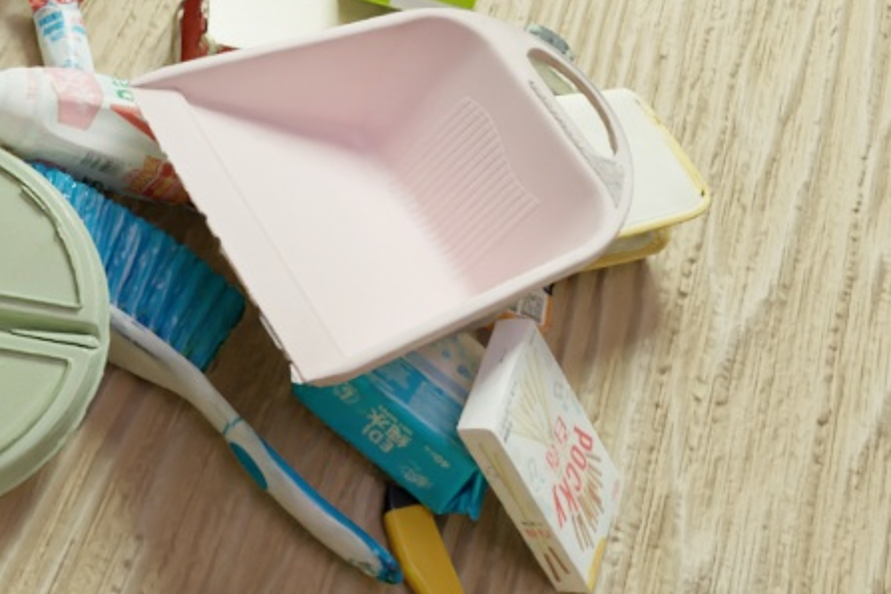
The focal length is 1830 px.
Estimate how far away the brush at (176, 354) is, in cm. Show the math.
Opposite edges: (36, 168), (394, 582)
Actual size across the line of sight ~ 32.1 cm
Size in the image = sqrt((394 - 36)**2 + (582 - 168)**2) = 547 px
Distance from the camera = focal length * actual size / size in the image = 1830 * 32.1 / 547 = 107.4 cm
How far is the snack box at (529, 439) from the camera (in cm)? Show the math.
Opposite edges: (477, 371), (594, 583)
Actual size across the line of sight ~ 14.4 cm
Size in the image = sqrt((594 - 477)**2 + (583 - 371)**2) = 242 px
Distance from the camera = focal length * actual size / size in the image = 1830 * 14.4 / 242 = 108.9 cm
